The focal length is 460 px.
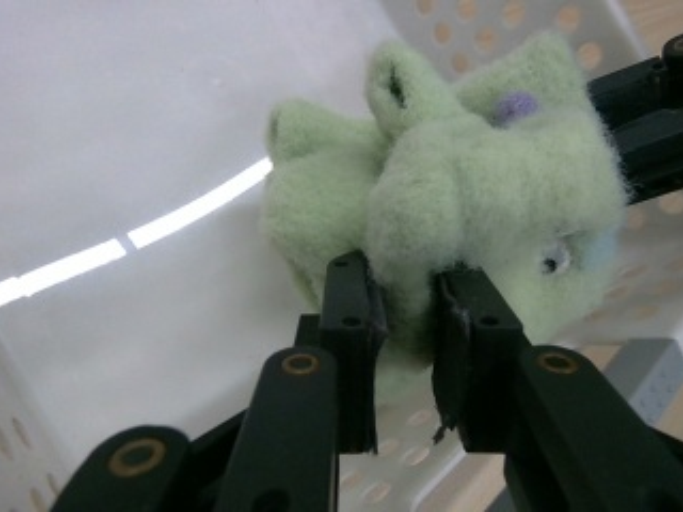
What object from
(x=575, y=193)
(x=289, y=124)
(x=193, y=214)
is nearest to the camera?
(x=575, y=193)

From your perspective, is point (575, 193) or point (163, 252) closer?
point (575, 193)

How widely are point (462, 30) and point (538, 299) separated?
0.141 meters

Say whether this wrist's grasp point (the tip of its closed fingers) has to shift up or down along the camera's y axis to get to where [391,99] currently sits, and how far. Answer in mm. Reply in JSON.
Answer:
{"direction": "up", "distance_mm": 40}

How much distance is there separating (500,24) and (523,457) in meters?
0.172

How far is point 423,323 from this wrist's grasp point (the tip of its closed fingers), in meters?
0.024

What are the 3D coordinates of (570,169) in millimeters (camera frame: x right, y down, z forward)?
(45, -17, 88)

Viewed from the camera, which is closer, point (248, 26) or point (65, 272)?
point (65, 272)

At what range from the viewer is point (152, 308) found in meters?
0.147

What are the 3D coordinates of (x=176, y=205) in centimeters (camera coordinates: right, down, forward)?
(-5.5, -1.7, 15.8)

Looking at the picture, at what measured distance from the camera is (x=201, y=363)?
0.149 meters

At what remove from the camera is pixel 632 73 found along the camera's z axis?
0.421 ft

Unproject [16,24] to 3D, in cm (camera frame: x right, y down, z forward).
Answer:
(-10.3, -7.3, 15.0)

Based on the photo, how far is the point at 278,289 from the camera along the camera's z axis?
0.165 m

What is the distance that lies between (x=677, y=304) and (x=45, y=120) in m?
0.200

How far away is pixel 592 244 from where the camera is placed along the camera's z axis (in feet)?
0.327

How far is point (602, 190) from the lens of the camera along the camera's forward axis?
0.092 metres

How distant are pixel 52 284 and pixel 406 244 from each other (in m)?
0.111

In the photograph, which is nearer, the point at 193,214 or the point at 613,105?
the point at 613,105

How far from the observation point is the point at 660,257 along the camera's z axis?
16.0cm

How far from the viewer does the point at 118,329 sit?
0.466 feet

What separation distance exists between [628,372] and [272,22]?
0.179m

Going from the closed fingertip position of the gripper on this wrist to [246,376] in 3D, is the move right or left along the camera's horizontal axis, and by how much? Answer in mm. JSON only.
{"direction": "left", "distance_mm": 46}

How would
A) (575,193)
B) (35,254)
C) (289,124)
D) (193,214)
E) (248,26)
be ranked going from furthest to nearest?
(248,26) > (193,214) > (35,254) > (289,124) > (575,193)

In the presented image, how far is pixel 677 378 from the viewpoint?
0.117m

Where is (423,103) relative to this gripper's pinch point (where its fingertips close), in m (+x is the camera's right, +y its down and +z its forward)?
(0.002, -0.038, -0.020)

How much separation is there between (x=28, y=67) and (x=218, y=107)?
58mm
